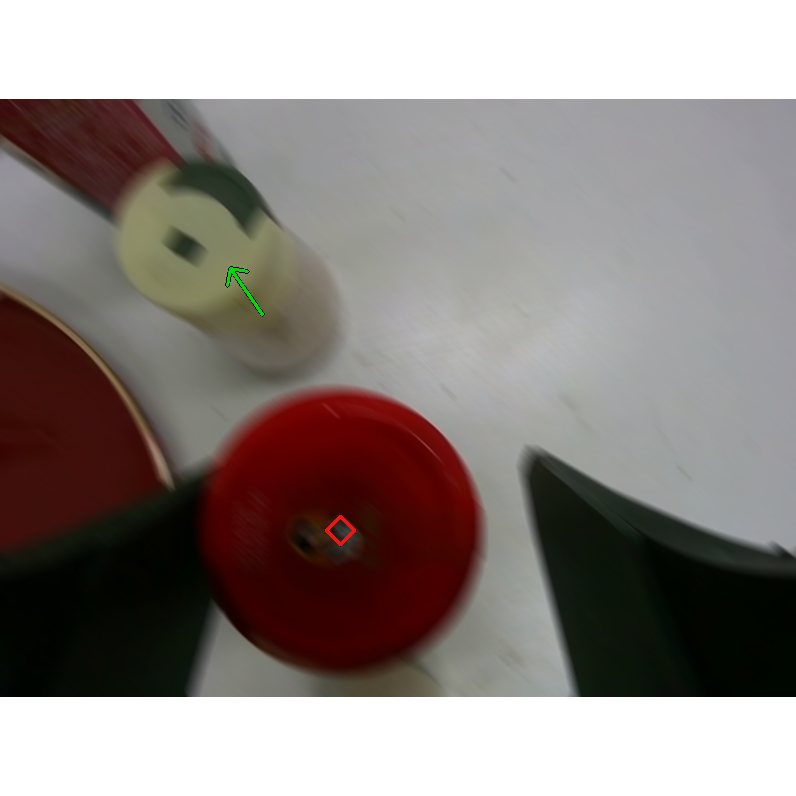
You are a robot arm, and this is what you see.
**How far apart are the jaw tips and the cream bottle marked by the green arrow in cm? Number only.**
7.5

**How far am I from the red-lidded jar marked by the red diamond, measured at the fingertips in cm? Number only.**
4.1

